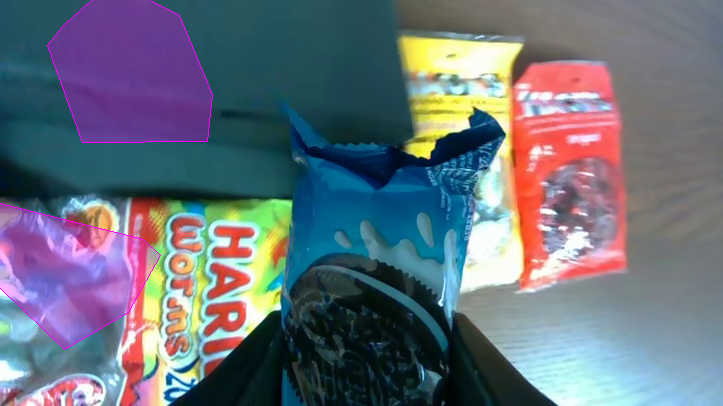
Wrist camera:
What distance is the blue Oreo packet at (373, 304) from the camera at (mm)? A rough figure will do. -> Around 69mm.
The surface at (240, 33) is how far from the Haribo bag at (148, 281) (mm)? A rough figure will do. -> Around 119mm.
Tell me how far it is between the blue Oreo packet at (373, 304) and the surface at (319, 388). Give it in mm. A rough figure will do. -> Around 20mm.
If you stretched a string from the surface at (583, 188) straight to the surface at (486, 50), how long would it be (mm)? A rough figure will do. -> Around 123mm.
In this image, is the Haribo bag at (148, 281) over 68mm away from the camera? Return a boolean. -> True
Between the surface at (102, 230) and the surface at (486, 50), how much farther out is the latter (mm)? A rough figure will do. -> Around 77mm.
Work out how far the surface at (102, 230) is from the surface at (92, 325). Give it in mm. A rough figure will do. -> Around 42mm.
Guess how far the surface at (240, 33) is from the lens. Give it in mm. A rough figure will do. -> Around 145mm.
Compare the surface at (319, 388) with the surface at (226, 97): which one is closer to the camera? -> The surface at (319, 388).
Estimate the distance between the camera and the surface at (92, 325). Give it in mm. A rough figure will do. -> Around 161mm.
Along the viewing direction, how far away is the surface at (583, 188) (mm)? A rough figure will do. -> Around 269mm.
